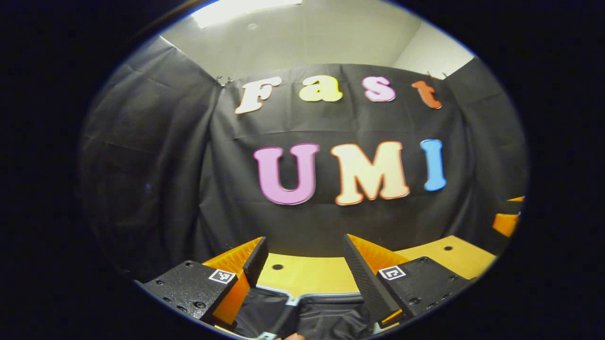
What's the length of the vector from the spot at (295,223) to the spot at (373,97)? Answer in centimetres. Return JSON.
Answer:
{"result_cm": 55.8}
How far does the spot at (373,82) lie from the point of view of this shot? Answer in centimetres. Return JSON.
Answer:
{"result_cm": 42.6}
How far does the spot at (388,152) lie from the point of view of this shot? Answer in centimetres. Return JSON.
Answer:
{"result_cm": 40.3}
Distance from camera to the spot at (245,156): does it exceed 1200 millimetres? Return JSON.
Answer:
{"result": false}
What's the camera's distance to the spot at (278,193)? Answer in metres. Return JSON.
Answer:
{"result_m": 0.475}
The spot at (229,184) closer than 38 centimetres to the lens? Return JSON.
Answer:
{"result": false}
